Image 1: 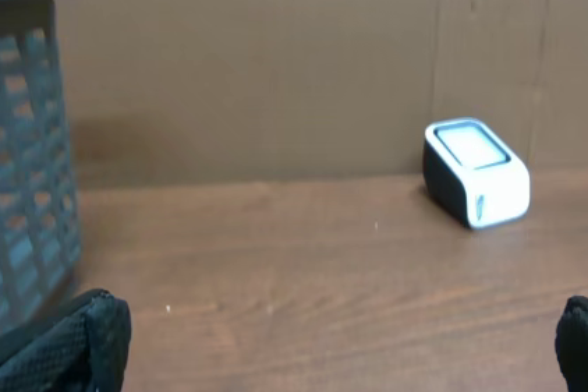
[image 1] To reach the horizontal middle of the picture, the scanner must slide left.
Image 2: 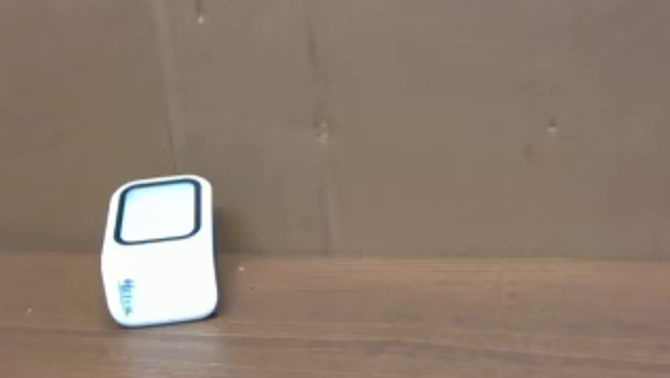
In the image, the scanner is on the left.
